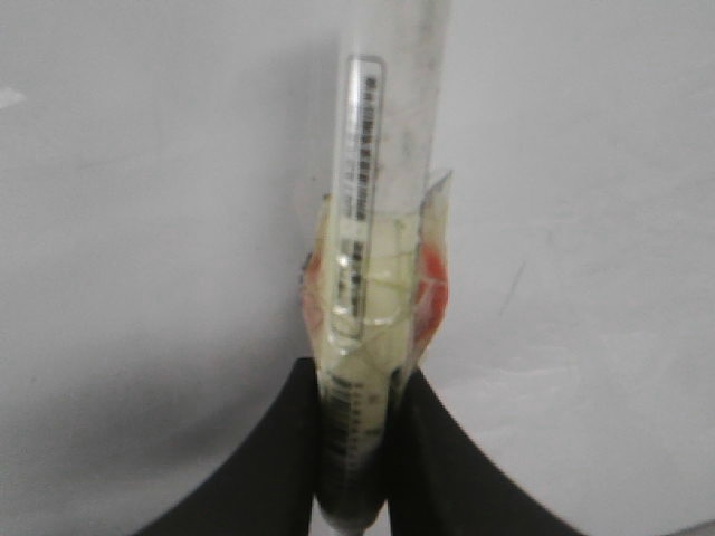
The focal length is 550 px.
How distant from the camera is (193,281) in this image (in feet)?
0.44

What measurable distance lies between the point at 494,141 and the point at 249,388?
0.294ft

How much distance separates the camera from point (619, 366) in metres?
0.16

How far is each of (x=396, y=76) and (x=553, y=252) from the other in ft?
0.28

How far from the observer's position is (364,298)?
85mm

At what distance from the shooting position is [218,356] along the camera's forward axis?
0.470 feet

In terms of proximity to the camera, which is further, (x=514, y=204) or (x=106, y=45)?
(x=514, y=204)

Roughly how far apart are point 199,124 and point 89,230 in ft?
0.12

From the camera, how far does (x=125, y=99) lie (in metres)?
0.12

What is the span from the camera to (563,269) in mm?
145

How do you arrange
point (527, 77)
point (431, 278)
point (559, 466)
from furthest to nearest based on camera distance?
1. point (559, 466)
2. point (527, 77)
3. point (431, 278)

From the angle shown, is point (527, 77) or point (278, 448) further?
point (527, 77)

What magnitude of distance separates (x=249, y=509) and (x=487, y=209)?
93 mm

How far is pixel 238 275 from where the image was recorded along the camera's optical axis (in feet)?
0.44

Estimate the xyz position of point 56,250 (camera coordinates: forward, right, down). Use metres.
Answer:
(0.127, -0.069, 0.001)

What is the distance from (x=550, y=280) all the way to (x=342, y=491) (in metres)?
0.08

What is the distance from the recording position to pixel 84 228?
126 millimetres

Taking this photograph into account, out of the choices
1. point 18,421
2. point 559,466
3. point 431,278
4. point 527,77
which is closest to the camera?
point 431,278

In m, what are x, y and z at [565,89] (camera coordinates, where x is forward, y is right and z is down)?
(0.126, 0.047, -0.035)

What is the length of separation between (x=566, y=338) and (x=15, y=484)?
158 millimetres

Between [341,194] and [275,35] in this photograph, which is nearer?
[341,194]

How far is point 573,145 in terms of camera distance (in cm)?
13.2

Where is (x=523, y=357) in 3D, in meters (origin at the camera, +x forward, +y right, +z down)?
(0.155, 0.046, 0.031)
